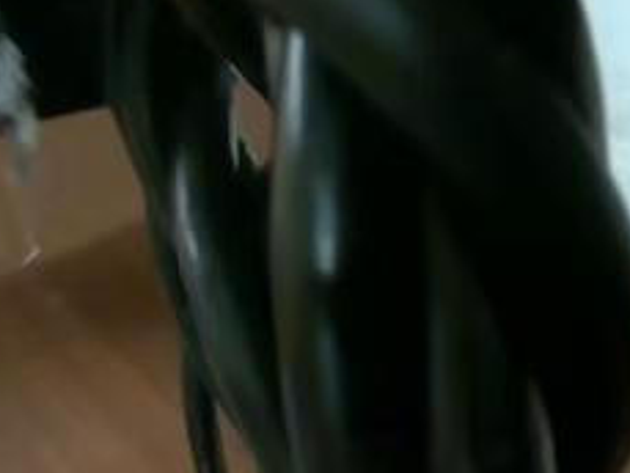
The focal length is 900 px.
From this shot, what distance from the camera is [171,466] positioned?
71.6cm

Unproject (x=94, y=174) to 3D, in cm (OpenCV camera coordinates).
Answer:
(-23.6, -6.9, 104.7)

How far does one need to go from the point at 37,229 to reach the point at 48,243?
20 millimetres

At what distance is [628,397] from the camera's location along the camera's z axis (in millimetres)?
65

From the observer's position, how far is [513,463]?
6.4 cm

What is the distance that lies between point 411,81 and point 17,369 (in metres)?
0.877

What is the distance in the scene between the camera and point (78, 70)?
0.162 m

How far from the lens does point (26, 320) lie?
0.955 meters

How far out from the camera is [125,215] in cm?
108.0

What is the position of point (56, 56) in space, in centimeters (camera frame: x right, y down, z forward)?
(-4.2, -3.0, 16.1)

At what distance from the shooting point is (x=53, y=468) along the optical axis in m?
0.744

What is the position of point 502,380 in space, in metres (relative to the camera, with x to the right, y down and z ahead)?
(0.014, 0.011, 0.064)

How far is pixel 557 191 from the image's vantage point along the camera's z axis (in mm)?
60

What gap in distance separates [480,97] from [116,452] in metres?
0.730

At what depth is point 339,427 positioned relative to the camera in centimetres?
6.8

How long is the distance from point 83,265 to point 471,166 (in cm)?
100.6
